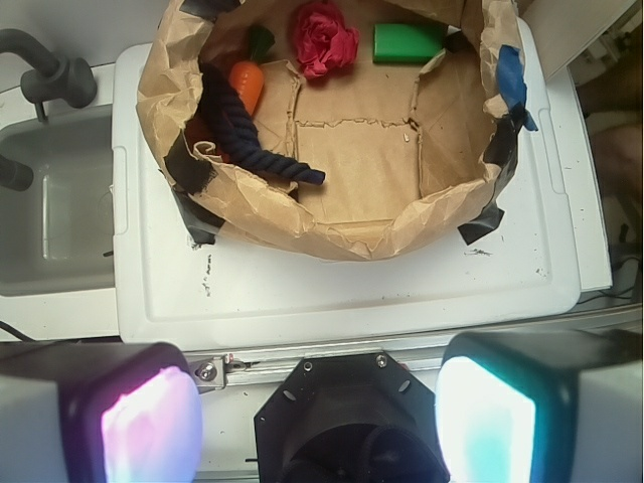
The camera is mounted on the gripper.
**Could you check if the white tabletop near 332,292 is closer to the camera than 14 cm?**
No

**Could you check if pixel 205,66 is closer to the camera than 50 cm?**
Yes

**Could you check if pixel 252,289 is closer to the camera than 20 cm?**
No

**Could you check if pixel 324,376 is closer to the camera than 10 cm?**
No

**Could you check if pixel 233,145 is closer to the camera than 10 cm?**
No

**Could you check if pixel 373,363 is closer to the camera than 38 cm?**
Yes

